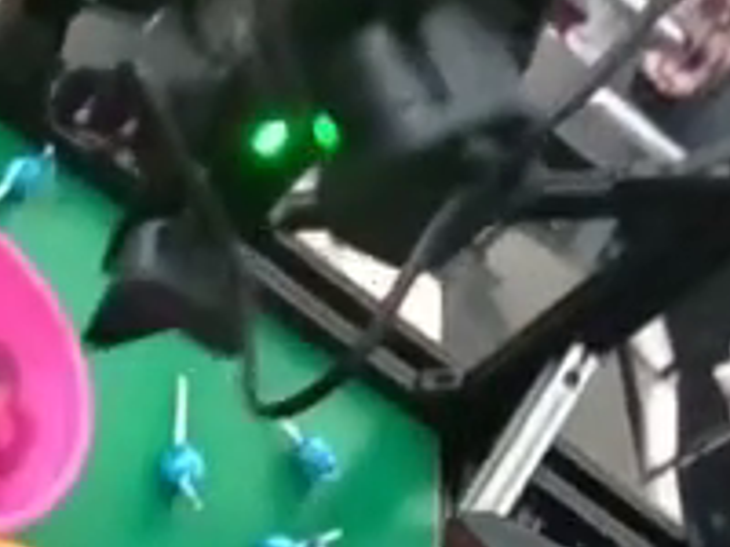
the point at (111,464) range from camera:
551 mm.
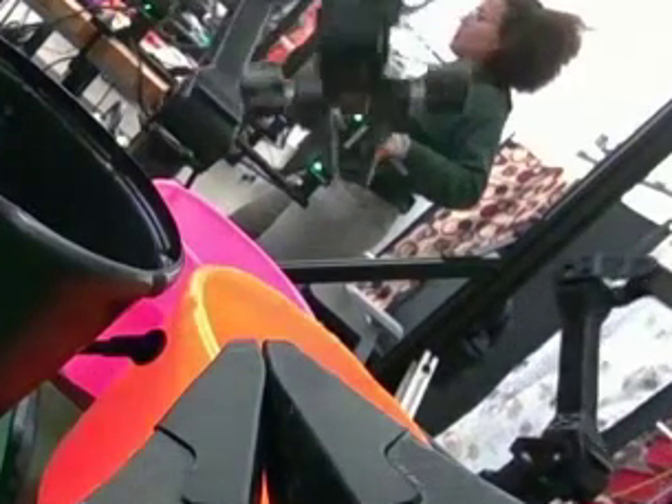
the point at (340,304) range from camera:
2800 mm.
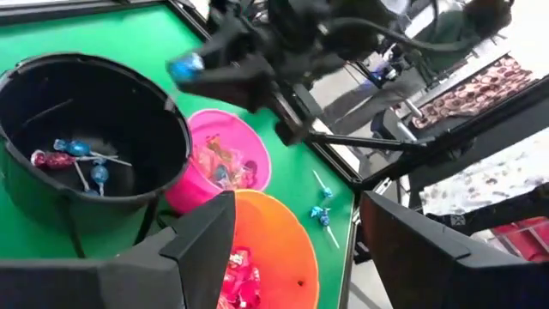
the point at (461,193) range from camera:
2710 mm.
